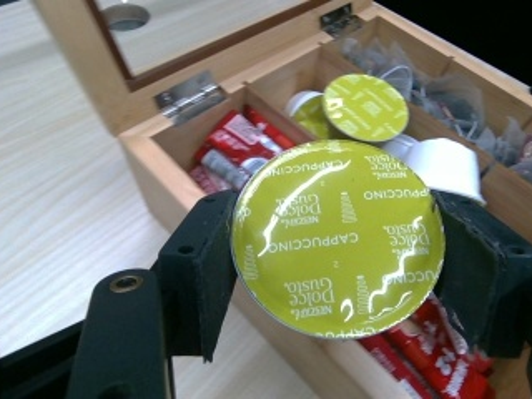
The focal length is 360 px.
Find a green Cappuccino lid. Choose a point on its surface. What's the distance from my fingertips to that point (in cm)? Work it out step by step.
Where the fingertips would meet: pixel (333, 223), depth ≈ 11.4 cm
Green Cappuccino lid: pixel (338, 236), depth ≈ 8.6 cm
Forward = object depth − fingertip depth = 8.6 − 11.4 = -2.8 cm
Right of the fingertips ≈ -0.1 cm
Down from the fingertips ≈ 0.1 cm
Straight-line distance = √(forward² + right² + down²) = √((-2.8)² + (-0.1)² + 0.1²) = 2.8 cm
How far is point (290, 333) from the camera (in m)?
0.168
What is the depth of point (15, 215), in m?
0.238
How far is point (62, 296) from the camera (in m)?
0.213
